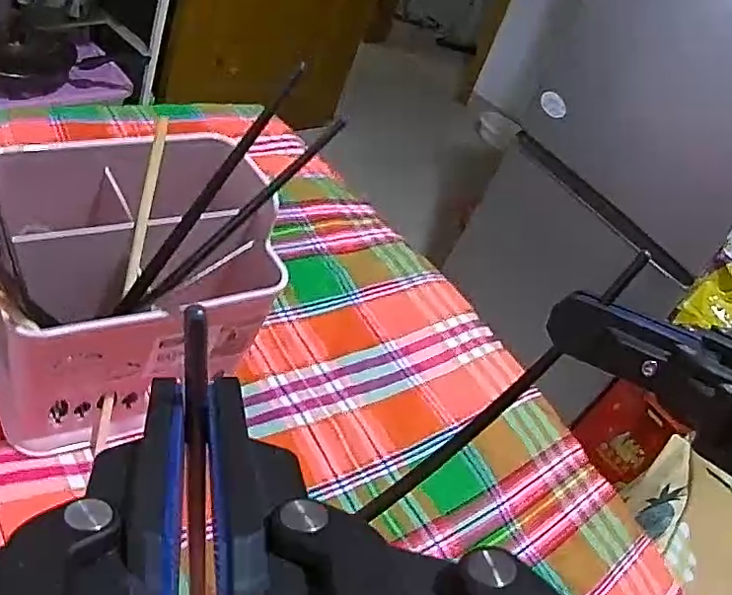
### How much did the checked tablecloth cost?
Can't tell from the photo

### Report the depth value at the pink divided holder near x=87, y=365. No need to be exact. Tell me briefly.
I'd estimate 27 cm.

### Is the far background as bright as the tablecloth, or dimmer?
Dimmer than the tablecloth

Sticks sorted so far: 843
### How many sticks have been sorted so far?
So far, 843 sticks have been sorted.

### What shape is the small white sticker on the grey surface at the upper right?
Round or oval

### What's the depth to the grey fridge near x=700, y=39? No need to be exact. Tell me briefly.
The grey fridge near x=700, y=39 sits about 91 cm away.

